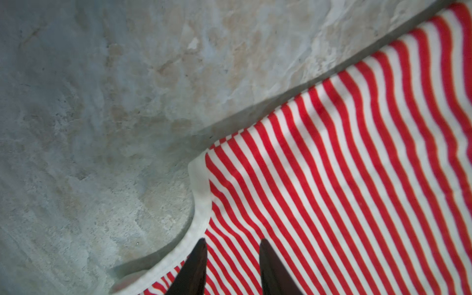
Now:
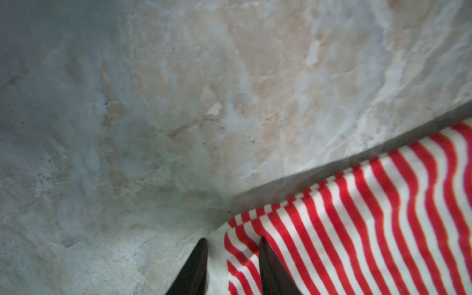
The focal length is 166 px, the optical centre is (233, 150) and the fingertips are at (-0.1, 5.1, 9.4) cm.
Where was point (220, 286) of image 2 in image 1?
[205, 207]
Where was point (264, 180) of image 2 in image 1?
[237, 105]
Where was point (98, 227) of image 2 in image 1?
[104, 159]
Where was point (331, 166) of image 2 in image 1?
[293, 89]
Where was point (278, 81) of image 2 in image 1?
[243, 14]
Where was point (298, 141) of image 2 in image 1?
[263, 67]
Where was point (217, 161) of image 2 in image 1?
[197, 91]
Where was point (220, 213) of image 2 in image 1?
[203, 139]
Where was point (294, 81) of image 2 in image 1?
[256, 13]
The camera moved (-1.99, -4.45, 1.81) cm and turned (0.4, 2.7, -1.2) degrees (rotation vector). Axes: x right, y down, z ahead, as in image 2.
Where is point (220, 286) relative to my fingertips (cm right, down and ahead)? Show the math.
Same point in image 1: (205, 207)
Lens distortion: small
Without the rotation = (205, 207) rotated by (-0.4, -2.7, 1.2) degrees = (196, 208)
Parallax in y = 208 − 286 = -78 px
Pixels from centre = 208 − 150 = 58 px
Depth = (focal length × move down − pixels from centre × move ahead) ÷ parallax = (166 × (-4.45) − 58 × 1.81) ÷ (-78) = (-738.7 − 104.98) ÷ (-78) = -843.68 ÷ (-78) = 10.8 cm
Right of the camera ≈ -0.8 cm
Down from the camera ≈ 8.3 cm
Offset = (right, down, depth) − fingertips = (-0.8, 8.3, 10.8) − (-0.1, 5.1, 9.4) = (-0.7, 3.2, 1.4) cm
Between the fingers? no
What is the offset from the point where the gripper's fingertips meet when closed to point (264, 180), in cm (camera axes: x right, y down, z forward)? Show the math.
Same point in image 1: (237, 105)
Lens distortion: small
Without the rotation = (237, 105) rotated by (-0.4, -2.7, 1.2) degrees = (230, 106)
Parallax in y = 106 − 180 = -74 px
Pixels from centre = 106 − 150 = -44 px
Depth = (focal length × move down − pixels from centre × move ahead) ÷ parallax = (166 × (-4.45) − (-44) × 1.81) ÷ (-74) = (-738.7 − (-79.64)) ÷ (-74) = -659.06 ÷ (-74) = 8.9 cm
Right of the camera = (x − centre x) × depth ÷ focal length = (264 − 233) × 8.9 ÷ 166 = 1.7 cm
Down from the camera = (y − centre y) × depth ÷ focal length = (180 − 150) × 8.9 ÷ 166 = 1.6 cm
Offset = (right, down, depth) − fingertips = (1.7, 1.6, 8.9) − (-0.1, 5.1, 9.4) = (1.8, -3.5, -0.5) cm
Between the fingers? no
